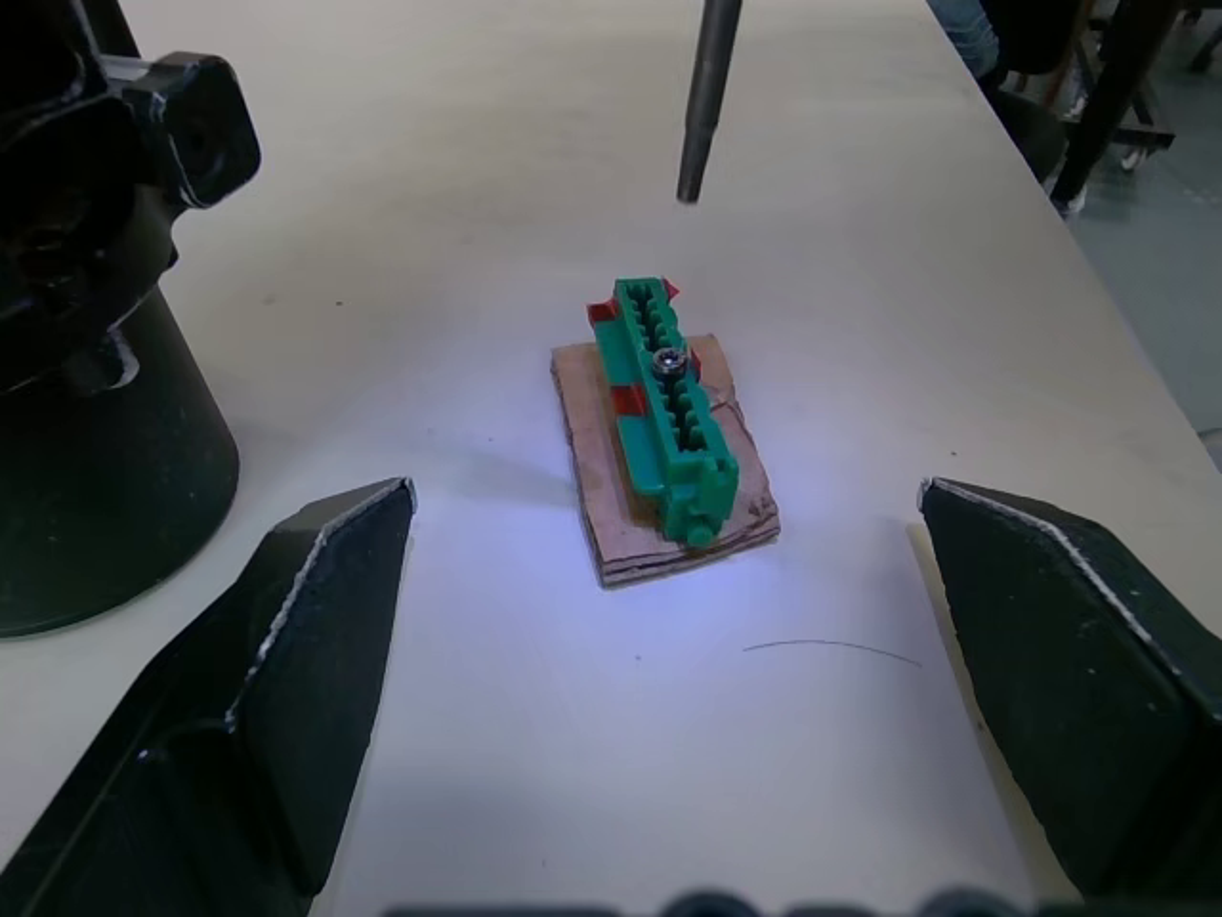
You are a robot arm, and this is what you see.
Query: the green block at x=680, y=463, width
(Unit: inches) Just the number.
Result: 0.5
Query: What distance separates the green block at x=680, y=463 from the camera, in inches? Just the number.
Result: 4.0
